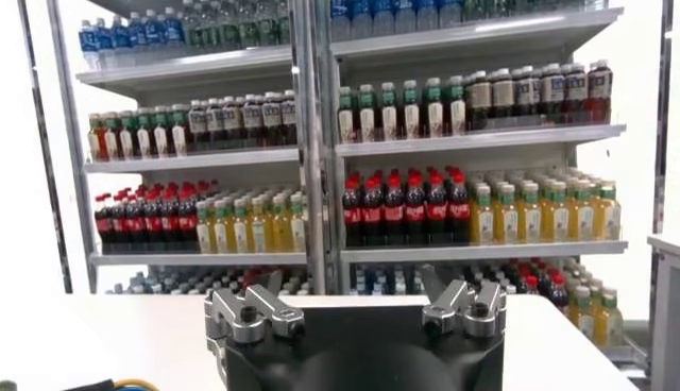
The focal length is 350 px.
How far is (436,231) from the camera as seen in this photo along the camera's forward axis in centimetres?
115.7

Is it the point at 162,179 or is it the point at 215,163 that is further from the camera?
the point at 162,179

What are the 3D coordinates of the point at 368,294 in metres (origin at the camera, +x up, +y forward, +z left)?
(-0.341, 1.265, -0.087)

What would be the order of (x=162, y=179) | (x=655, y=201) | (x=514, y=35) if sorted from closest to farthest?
(x=655, y=201) < (x=514, y=35) < (x=162, y=179)

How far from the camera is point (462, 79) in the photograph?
1.127 m

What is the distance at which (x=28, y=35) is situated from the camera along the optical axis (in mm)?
1232

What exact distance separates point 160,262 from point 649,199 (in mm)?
1905

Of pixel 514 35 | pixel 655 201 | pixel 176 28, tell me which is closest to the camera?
pixel 655 201

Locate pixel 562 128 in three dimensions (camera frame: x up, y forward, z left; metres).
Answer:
(0.217, 1.062, -0.664)

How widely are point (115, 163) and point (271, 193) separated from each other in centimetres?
59.2

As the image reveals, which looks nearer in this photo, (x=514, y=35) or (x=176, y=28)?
(x=514, y=35)

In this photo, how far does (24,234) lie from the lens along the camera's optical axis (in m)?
2.190

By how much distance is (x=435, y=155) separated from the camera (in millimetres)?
1422

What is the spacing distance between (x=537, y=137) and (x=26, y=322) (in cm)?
132.1

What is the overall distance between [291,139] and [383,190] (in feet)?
1.197

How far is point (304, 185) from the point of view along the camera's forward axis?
1.091m

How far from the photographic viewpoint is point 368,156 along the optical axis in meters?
1.445

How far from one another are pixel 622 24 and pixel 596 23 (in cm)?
48.3

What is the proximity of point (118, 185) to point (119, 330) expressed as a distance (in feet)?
5.628

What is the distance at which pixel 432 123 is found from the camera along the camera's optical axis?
1.143 meters

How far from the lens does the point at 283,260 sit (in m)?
1.215

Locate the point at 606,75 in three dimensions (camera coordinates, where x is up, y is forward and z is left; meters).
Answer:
(0.367, 1.038, -0.779)
